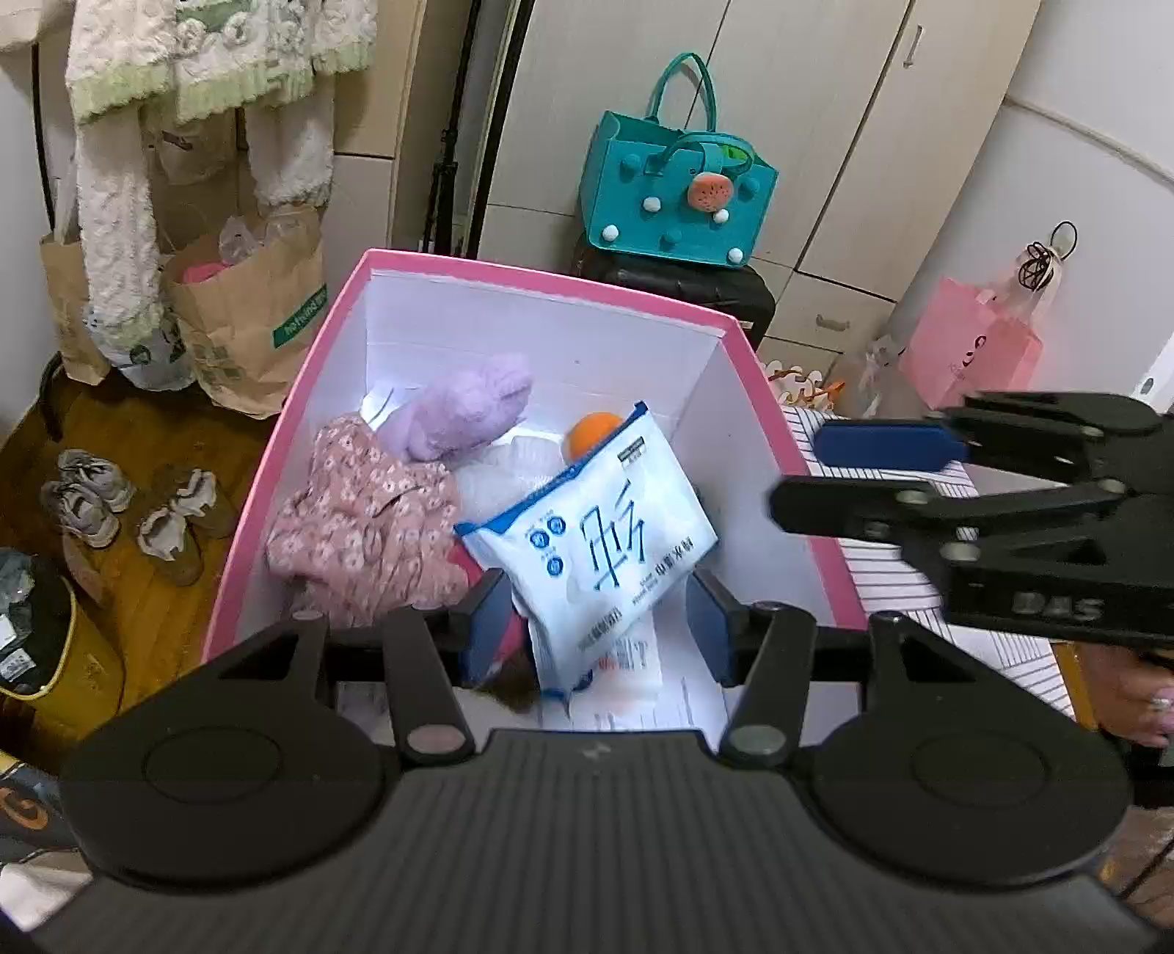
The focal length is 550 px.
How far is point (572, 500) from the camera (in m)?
0.215
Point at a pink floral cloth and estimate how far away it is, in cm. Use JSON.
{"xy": [367, 529], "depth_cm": 16.5}
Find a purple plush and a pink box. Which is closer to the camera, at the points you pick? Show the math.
Purple plush: pixel (470, 412), depth ≈ 21.0 cm
Pink box: pixel (290, 470), depth ≈ 16.6 cm
Comparison: 16.6 < 21.0
Answer: pink box
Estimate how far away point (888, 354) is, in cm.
116.3
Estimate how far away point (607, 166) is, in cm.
71.7
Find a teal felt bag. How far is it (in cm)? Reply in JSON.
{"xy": [672, 199], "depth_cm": 77.1}
